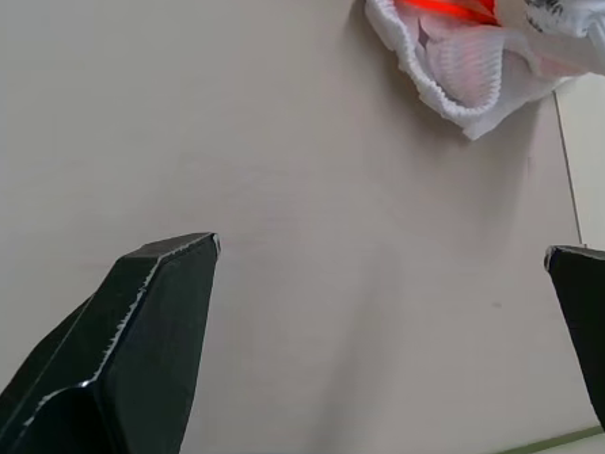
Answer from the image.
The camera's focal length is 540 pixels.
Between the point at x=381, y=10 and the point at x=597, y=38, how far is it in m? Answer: 0.088
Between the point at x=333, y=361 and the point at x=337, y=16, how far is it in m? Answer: 0.145
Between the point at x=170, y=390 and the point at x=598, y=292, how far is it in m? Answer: 0.066
